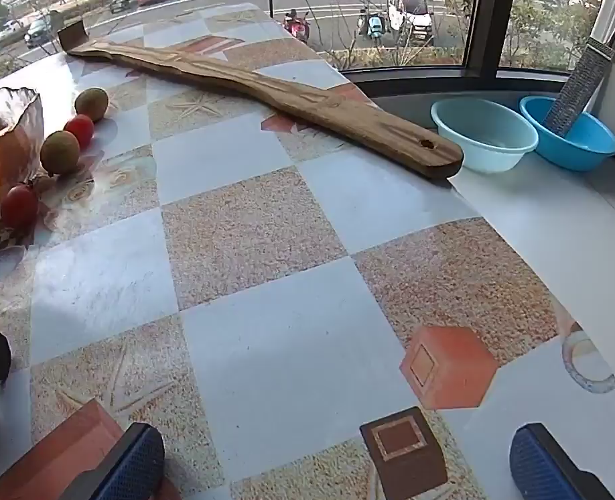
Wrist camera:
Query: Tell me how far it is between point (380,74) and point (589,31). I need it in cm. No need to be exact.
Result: 92
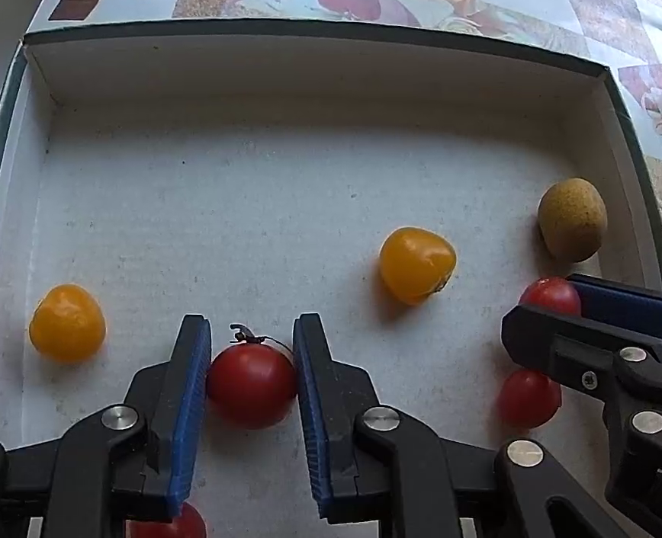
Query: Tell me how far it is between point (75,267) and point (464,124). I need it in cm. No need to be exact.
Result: 14
